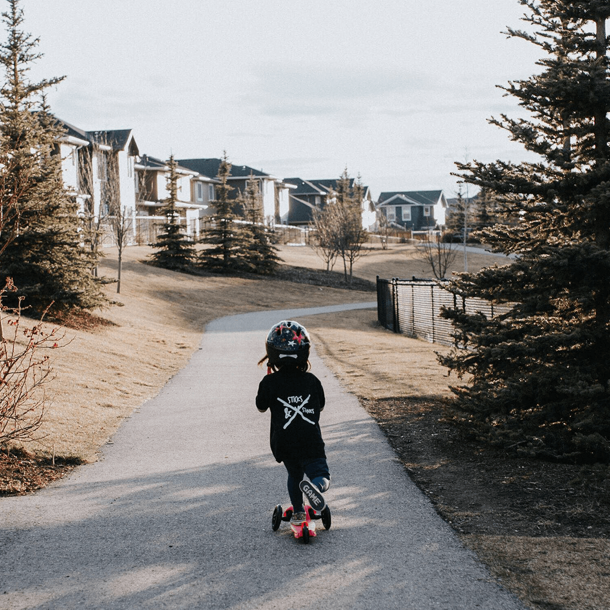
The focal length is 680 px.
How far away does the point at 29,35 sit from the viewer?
21.2 m

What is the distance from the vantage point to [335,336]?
21781 millimetres

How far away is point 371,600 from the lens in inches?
154

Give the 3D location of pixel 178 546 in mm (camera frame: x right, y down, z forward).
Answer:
(-892, 1707, 4824)

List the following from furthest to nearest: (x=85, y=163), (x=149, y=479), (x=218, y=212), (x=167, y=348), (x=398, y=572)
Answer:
(x=218, y=212) > (x=85, y=163) > (x=167, y=348) > (x=149, y=479) > (x=398, y=572)

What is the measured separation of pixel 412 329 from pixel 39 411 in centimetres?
1569

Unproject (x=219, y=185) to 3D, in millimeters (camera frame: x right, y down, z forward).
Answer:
(-6478, -9043, 51656)

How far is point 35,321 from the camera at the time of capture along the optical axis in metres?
18.1

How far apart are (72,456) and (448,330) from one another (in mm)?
13955

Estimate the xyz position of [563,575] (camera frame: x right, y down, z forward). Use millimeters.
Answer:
(1583, 1656, 4172)

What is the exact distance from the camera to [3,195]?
25.1 ft

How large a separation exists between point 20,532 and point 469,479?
3977 mm

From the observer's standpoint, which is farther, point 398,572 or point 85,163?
point 85,163

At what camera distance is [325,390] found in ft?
39.2

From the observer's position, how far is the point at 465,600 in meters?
3.88

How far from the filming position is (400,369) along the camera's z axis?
1410cm

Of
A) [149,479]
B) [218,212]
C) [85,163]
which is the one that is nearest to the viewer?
[149,479]

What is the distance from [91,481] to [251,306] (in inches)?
1183

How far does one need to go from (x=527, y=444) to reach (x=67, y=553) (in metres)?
4.56

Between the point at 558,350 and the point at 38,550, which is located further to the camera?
the point at 558,350

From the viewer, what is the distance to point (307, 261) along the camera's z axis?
5838cm

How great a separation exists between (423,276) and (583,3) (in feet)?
150

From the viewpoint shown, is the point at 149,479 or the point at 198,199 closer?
the point at 149,479
